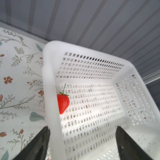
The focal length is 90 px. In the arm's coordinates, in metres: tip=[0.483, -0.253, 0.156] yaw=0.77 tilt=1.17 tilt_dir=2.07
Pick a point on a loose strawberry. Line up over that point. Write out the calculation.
Loose strawberry: pixel (63, 103)
Where the gripper would land: (47, 140)
Error right in the picture ≈ 0.008 m
Error up in the picture ≈ 0.063 m
Picture right, in the arm's axes = (cos(yaw), sin(yaw)) = (cos(0.77), sin(0.77)) = (0.718, 0.696)
Picture up, in the arm's axes = (-sin(yaw), cos(yaw)) = (-0.696, 0.718)
Move = error right · picture right + error up · picture up = 0.008 · (0.718, 0.696) + 0.063 · (-0.696, 0.718) = (-0.038, 0.051) m
New position = tip + move = (0.483, -0.253) + (-0.038, 0.051) = (0.445, -0.202) m
Length of the move = √((-0.038)² + 0.051²) = 0.064 m
Already lined up (within 0.02 m)? 0.064 ≥ 0.02, so no
